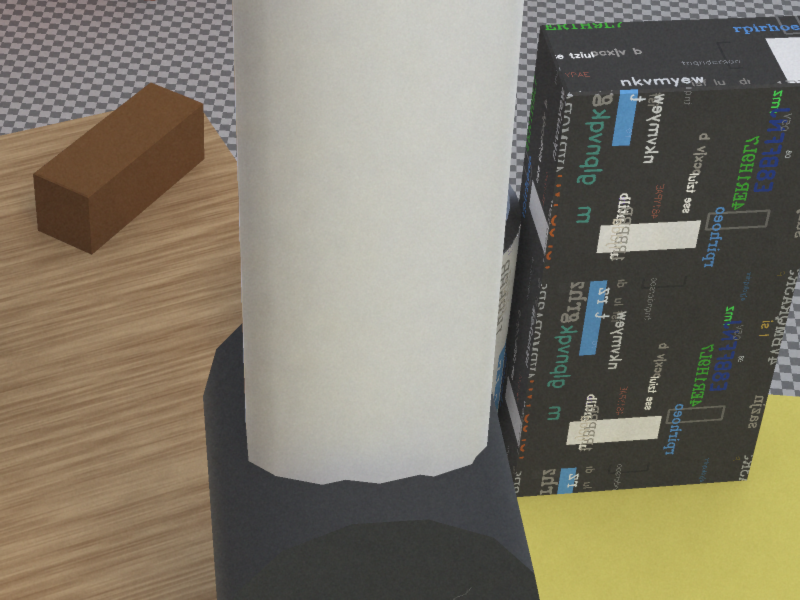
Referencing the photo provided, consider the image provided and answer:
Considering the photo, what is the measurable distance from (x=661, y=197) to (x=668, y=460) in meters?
0.119

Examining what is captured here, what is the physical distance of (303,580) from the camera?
1.286 ft

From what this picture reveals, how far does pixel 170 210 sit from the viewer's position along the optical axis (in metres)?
0.780

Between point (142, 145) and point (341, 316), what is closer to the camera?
point (341, 316)

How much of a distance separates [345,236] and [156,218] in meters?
0.436

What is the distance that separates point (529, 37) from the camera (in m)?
2.444

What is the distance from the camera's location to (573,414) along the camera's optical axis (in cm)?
64.6

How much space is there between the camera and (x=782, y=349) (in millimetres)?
2014

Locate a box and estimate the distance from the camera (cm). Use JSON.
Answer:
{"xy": [652, 252], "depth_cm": 60.3}

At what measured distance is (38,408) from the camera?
689 millimetres

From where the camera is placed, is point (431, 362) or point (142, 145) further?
point (142, 145)

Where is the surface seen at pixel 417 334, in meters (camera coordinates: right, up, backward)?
(0.003, -0.007, -0.368)

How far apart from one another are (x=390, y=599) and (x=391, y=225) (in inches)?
3.62

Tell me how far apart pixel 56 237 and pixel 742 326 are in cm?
28.3

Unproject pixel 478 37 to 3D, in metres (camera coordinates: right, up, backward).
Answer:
(0.014, 0.045, -0.330)

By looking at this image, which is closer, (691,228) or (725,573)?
(691,228)

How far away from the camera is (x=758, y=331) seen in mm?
633

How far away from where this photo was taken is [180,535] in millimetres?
647
